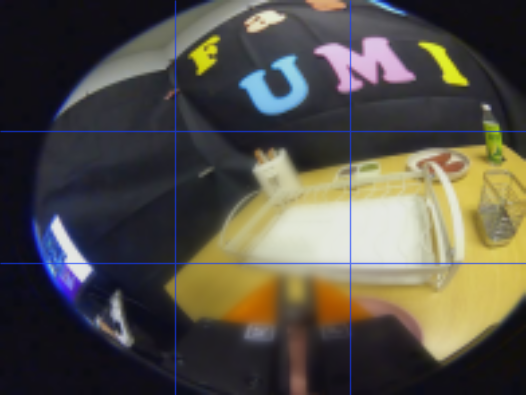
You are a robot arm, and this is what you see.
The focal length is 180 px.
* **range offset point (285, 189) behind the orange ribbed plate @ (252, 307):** 19.5 in
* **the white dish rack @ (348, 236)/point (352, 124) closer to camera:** The white dish rack @ (348, 236)
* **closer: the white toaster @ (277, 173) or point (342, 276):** Point (342, 276)
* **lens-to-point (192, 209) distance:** 38.0 in
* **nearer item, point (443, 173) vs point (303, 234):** Point (443, 173)
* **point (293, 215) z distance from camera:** 19.7 in
